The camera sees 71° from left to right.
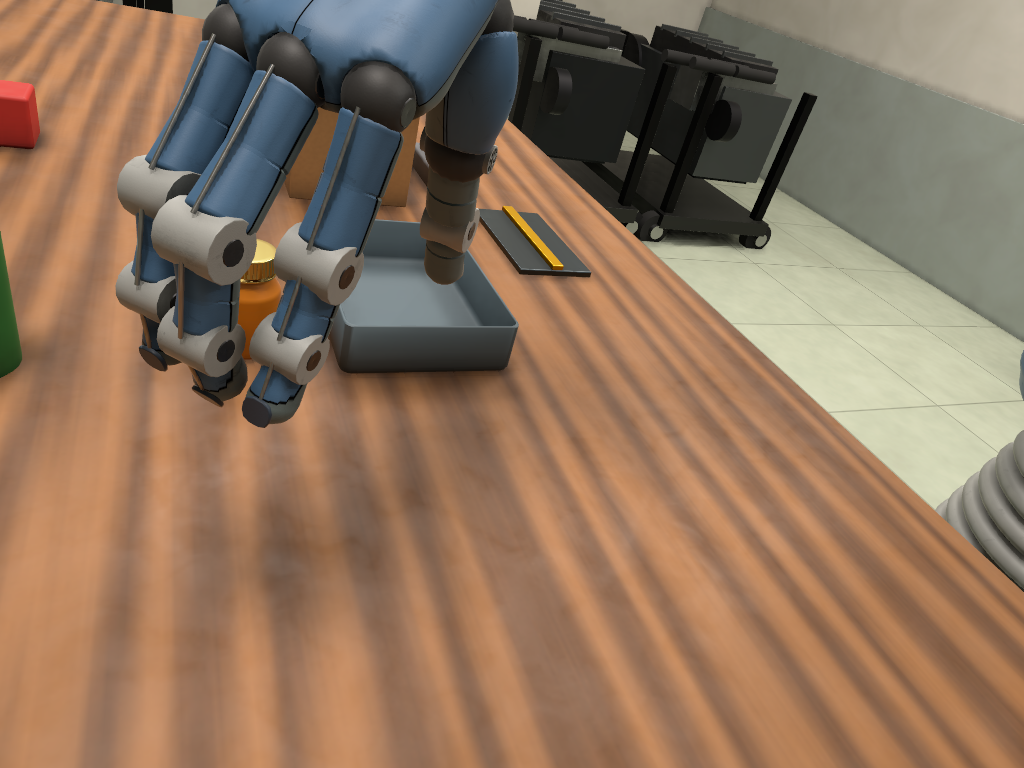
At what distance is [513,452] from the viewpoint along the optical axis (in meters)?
0.577

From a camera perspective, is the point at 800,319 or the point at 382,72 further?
the point at 800,319

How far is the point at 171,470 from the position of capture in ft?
1.566

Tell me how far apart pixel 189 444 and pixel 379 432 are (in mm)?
136

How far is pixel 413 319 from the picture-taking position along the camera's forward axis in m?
0.708

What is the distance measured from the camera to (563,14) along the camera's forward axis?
2995 millimetres

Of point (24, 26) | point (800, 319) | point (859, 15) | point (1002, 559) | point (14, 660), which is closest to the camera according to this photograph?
point (14, 660)

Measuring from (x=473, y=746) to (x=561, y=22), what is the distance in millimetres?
3080

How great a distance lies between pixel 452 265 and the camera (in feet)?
1.506

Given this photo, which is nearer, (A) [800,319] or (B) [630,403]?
(B) [630,403]

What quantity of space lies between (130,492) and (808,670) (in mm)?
452

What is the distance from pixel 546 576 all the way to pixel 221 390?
0.253m

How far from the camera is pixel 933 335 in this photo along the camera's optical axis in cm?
341.6

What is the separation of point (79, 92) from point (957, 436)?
2.841 metres

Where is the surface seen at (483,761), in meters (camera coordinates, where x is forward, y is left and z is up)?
(0.366, 0.015, -0.194)

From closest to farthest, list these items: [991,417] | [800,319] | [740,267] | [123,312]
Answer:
[123,312], [991,417], [800,319], [740,267]

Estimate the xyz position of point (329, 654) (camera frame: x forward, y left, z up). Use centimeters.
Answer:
(39.4, 10.1, -15.0)

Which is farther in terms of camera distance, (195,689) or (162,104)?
(162,104)

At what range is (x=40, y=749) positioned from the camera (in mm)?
323

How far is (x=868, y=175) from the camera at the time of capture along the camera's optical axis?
441.8 cm

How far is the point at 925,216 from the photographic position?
4.089 metres

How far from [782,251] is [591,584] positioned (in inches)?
151.30

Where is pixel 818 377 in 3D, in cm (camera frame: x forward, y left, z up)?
(275.7, -118.8, 2.5)
